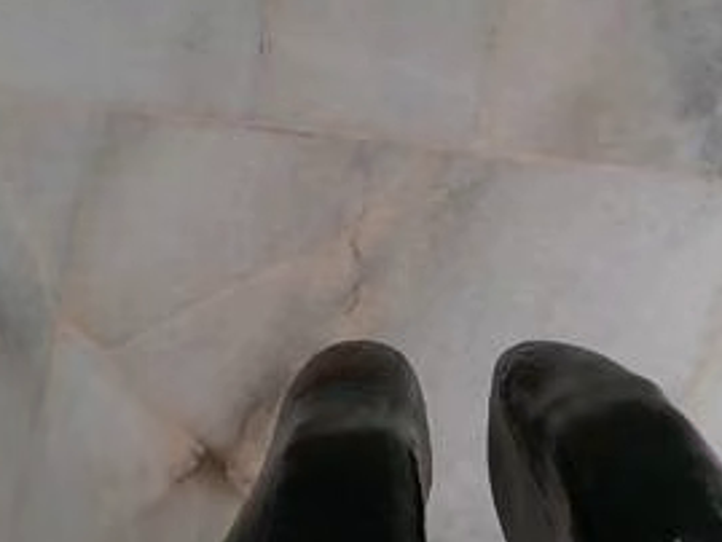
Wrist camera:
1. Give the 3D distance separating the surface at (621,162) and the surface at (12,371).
Around 0.419 m.
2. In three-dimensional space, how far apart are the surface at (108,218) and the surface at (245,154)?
I'd say 0.103 m.
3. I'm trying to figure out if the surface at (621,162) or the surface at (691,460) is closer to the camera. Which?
Looks like the surface at (691,460).
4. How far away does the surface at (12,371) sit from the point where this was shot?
Roughly 0.720 m.
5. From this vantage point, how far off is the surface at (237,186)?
I'd estimate 0.713 m.
